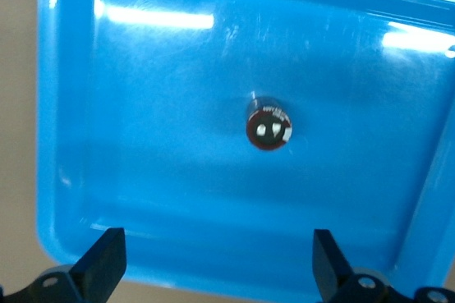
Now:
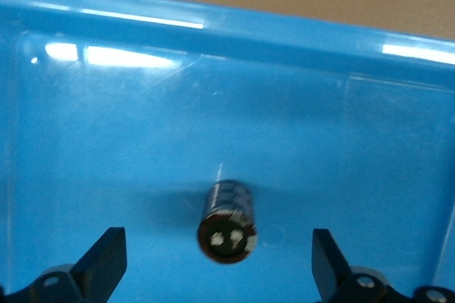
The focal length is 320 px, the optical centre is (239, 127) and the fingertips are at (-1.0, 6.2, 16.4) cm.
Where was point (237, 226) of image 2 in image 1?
[277, 120]
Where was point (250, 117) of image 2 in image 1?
[284, 45]
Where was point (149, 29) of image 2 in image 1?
out of view
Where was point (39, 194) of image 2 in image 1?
[110, 104]
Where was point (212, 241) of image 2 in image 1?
[257, 131]
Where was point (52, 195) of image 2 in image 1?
[121, 105]
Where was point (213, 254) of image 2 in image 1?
[258, 143]
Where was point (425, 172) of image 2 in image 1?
[423, 97]
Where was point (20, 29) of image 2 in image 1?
out of view
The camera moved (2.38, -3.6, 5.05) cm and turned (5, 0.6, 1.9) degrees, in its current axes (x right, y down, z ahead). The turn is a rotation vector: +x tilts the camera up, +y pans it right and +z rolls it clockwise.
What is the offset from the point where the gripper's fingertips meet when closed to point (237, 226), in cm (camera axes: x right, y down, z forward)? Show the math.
Same point in image 1: (277, 120)
Lens distortion: small
Without the rotation = (277, 120) rotated by (-5, -0.6, -1.9) degrees = (274, 147)
Shift in y = 147 - 226 = -79 px
Pixels from centre = 147 - 127 = 20 px
Depth = (focal length × move down - pixels from centre × move ahead) / shift = (320 × (-3.6) - 20 × 5.05) / (-79) = (-1152 - 101) / (-79) = -1253 / (-79) = 15.9 cm
Right of the camera = (x - centre x) × depth / focal length = (237 - 239) × 15.9 / 320 = -0.1 cm
Down from the camera = (y - centre y) × depth / focal length = (226 - 127) × 15.9 / 320 = 4.9 cm
From the fingertips = (right, down, depth) - fingertips = (-0.1, 4.9, 15.9) - (-1.0, 6.2, 16.4) = (0.9, -1.3, -0.5) cm
Between the fingers? maybe
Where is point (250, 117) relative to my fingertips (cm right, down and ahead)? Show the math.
Same point in image 1: (284, 45)
Lens distortion: small
Without the rotation = (284, 45) rotated by (-5, -0.6, -1.9) degrees = (278, 73)
Shift in y = 73 - 117 = -44 px
Pixels from centre = 73 - 127 = -54 px
Depth = (focal length × move down - pixels from centre × move ahead) / shift = (320 × (-3.6) - (-54) × 5.05) / (-44) = (-1152 - (-272.7)) / (-44) = -879.3 / (-44) = 20.0 cm
Right of the camera = (x - centre x) × depth / focal length = (250 - 239) × 20.0 / 320 = 0.7 cm
Down from the camera = (y - centre y) × depth / focal length = (117 - 127) × 20.0 / 320 = -0.6 cm
From the fingertips = (right, down, depth) - fingertips = (0.7, -0.6, 20.0) - (-1.0, 6.2, 16.4) = (1.7, -6.8, 3.6) cm
Between the fingers? no
